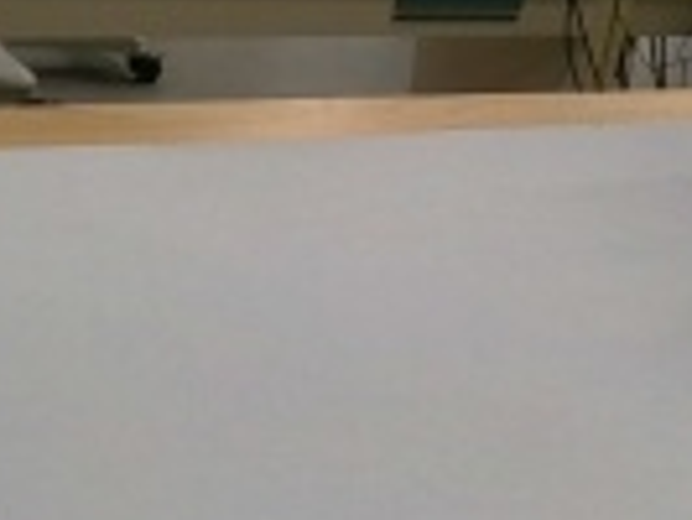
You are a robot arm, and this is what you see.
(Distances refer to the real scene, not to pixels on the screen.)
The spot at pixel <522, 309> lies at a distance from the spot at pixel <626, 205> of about 10.7 cm.
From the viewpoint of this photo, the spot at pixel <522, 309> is 34.8 cm away.
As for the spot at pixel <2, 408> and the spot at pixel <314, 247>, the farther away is the spot at pixel <314, 247>.
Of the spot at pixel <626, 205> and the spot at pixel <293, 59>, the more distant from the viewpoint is the spot at pixel <293, 59>.
